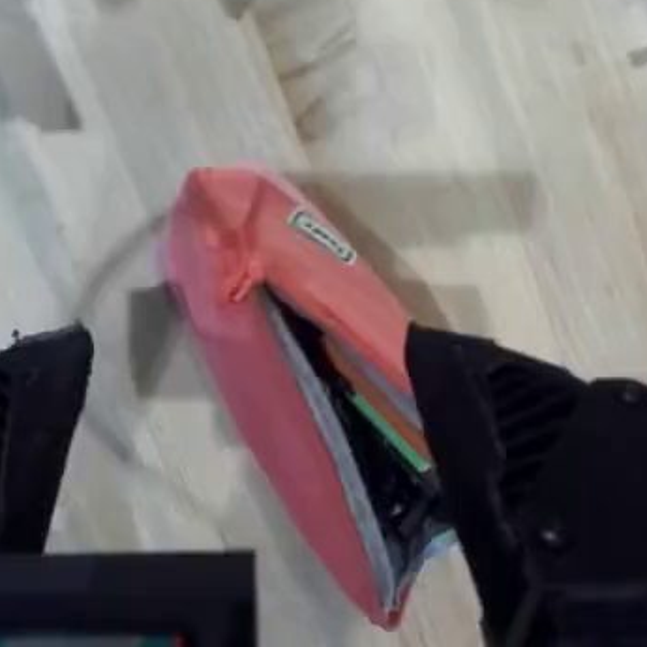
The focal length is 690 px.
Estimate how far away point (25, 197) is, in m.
0.374
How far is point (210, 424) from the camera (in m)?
0.387
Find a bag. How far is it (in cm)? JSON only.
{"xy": [272, 329], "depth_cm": 28.8}
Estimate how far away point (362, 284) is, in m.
0.298
